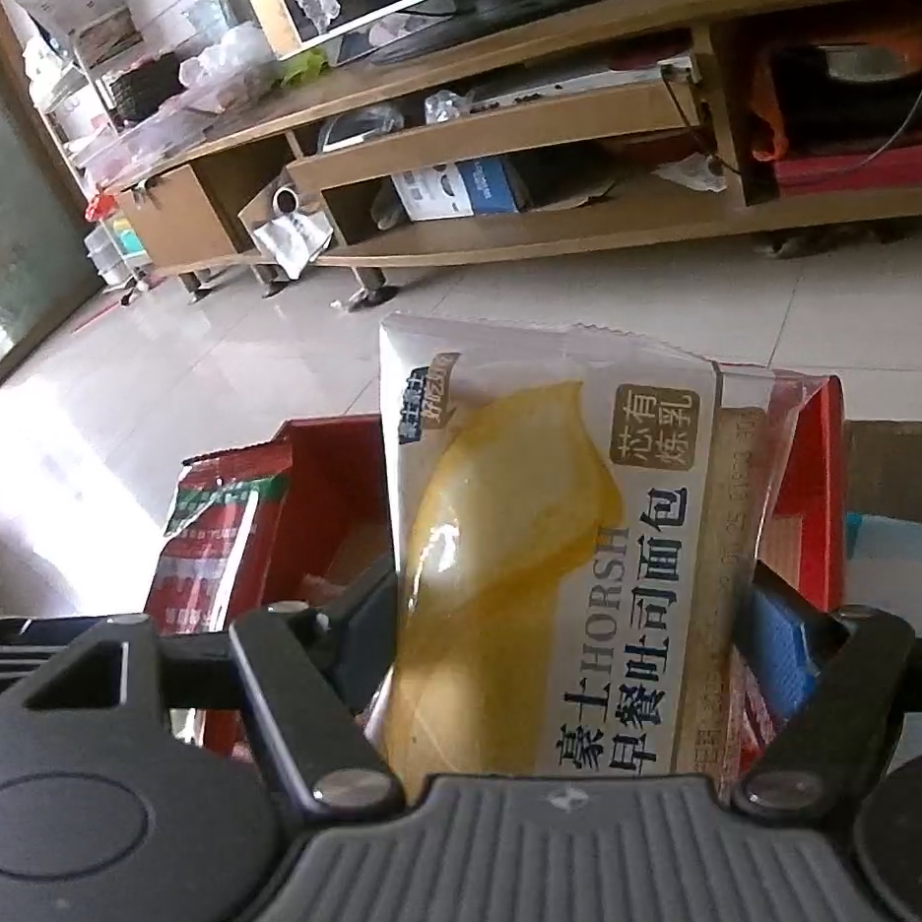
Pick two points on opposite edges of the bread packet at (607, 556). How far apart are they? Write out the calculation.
Real span ~ 6.5 cm
Endpoints: (396, 554), (753, 559)
Span in pixels = sqrt((753 - 396)**2 + (559 - 554)**2) = 357 px
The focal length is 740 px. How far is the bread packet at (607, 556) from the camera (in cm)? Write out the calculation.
Depth = focal length * real span / span in pixels = 740 * 6.5 / 357 = 13.5 cm
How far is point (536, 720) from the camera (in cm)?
11.4
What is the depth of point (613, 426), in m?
0.133
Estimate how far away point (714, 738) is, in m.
0.113
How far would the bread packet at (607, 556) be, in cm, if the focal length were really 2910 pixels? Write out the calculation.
Depth = focal length * real span / span in pixels = 2910 * 6.5 / 357 = 53.0 cm
